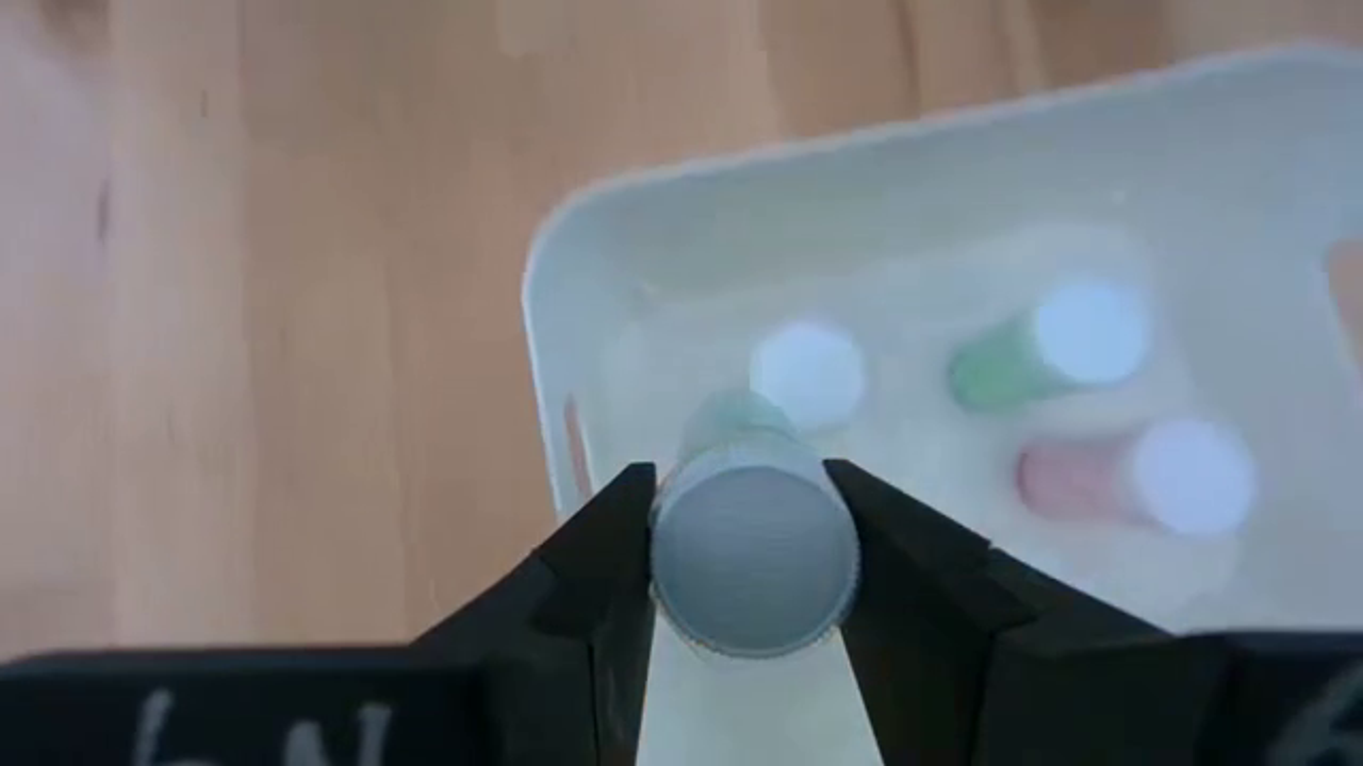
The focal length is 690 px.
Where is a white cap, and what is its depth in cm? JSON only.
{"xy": [1189, 464], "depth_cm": 14.9}
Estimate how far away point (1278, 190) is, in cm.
17.1
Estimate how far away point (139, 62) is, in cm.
24.8
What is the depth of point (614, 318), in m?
0.221
